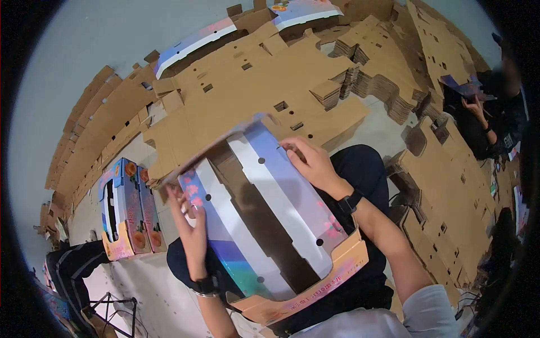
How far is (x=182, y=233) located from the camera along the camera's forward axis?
0.953 feet

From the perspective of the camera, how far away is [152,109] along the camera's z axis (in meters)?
0.83

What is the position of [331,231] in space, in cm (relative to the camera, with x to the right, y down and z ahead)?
(11.6, 12.7, 29.7)

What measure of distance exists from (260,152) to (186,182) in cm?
18.8

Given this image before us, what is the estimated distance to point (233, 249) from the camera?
30.4cm

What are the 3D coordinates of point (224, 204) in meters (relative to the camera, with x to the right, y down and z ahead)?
(-0.094, 0.079, 0.334)

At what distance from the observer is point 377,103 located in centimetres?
64.4

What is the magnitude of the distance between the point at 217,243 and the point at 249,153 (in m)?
0.20

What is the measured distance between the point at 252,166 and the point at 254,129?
3.58 inches

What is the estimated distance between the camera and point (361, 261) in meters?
0.25

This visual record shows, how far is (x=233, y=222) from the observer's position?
0.32 meters

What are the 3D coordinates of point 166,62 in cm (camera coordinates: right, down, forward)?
(-48.8, -48.1, 59.1)

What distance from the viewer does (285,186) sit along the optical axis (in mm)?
333

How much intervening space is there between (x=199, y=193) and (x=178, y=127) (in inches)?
12.68

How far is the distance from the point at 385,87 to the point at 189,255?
90.2cm

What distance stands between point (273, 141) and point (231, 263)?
27.1cm

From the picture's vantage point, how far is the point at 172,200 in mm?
284

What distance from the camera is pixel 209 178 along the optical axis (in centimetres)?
35.4
